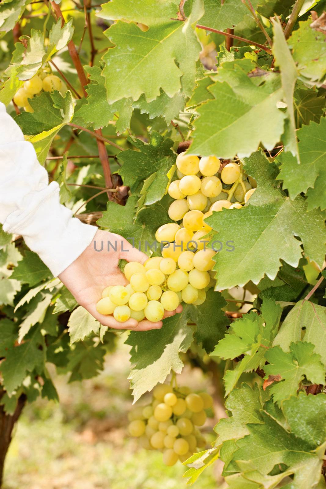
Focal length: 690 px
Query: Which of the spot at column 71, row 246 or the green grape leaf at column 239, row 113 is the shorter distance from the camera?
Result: green grape leaf at column 239, row 113
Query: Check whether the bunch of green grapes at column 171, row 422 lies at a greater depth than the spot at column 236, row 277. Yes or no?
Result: yes
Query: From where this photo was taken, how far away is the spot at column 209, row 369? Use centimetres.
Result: 148.1
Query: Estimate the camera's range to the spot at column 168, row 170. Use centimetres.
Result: 82.2
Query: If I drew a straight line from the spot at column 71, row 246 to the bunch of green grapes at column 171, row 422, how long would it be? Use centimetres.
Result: 42.9
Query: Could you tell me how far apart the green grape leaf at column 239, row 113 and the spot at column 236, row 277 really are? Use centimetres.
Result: 17.0
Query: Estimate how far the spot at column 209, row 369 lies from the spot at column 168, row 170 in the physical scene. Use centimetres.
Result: 75.6
